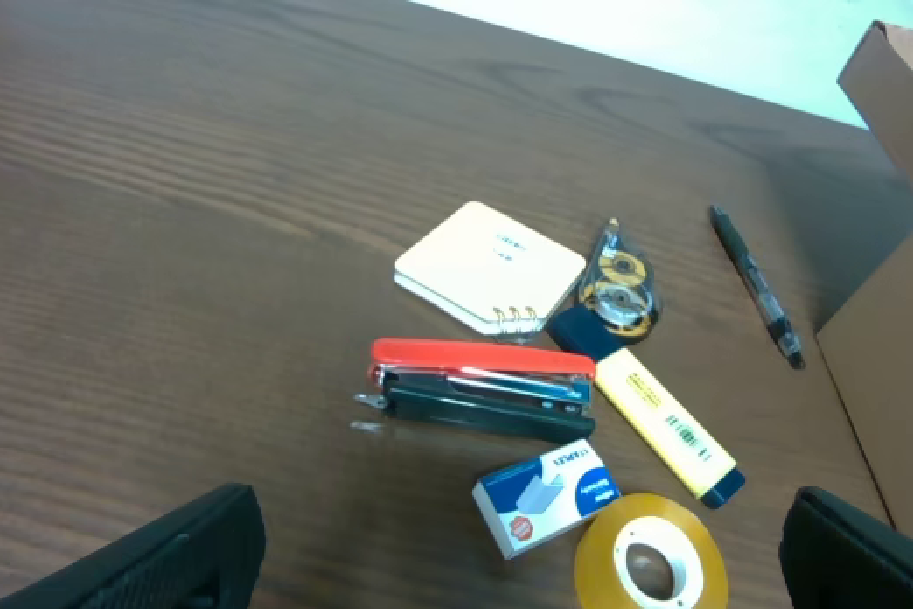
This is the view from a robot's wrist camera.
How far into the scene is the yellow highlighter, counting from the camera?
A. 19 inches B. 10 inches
B
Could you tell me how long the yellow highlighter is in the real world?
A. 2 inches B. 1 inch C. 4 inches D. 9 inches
C
